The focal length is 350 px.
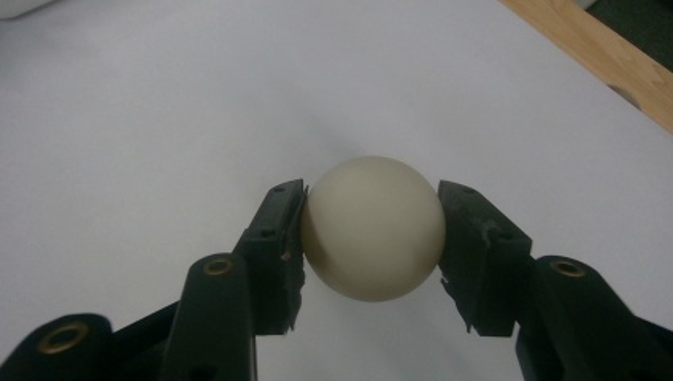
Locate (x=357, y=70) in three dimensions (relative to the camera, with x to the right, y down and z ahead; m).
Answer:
(0.018, -0.100, 0.287)

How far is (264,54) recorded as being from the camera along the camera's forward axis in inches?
11.15

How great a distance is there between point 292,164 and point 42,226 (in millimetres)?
164

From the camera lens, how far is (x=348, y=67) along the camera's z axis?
0.287 metres

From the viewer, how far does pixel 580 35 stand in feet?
1.160

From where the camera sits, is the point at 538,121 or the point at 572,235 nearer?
the point at 572,235

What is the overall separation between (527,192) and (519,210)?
0.67 inches

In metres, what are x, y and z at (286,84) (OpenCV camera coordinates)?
(-0.039, -0.084, 0.275)

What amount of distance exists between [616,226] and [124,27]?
16.40 inches

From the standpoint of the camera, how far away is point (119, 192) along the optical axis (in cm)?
23.0

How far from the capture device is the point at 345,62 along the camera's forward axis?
0.289m

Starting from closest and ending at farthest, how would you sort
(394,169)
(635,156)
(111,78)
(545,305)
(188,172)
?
(545,305) < (394,169) < (188,172) < (111,78) < (635,156)

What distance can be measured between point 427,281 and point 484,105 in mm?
157

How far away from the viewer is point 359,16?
30.9 cm

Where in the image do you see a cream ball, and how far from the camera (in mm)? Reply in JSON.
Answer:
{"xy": [373, 229], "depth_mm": 84}

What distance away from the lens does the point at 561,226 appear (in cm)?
25.5

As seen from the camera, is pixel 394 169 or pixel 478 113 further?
pixel 478 113

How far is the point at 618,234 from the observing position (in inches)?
10.13
